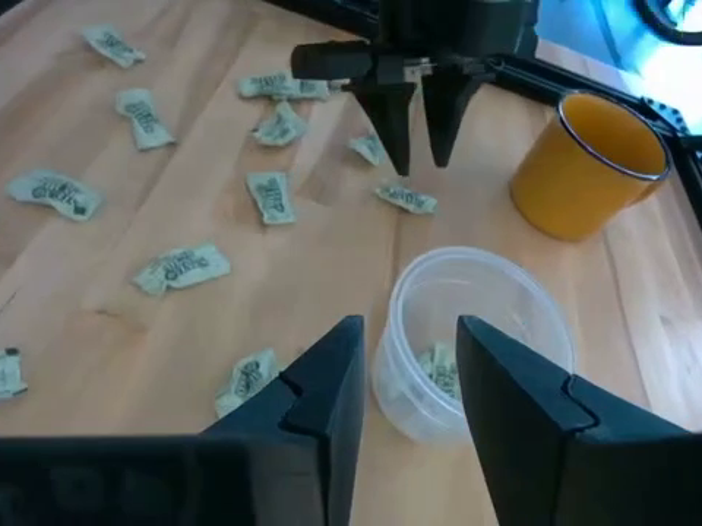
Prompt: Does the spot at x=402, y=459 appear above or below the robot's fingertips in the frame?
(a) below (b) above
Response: (a)

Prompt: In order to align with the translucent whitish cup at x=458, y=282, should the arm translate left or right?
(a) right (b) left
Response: (a)

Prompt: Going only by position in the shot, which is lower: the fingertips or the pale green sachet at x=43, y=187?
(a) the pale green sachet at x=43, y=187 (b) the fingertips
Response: (b)

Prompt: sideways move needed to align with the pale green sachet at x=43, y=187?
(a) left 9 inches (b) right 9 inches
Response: (a)

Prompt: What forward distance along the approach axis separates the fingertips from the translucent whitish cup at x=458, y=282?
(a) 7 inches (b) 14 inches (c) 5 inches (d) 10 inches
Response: (a)

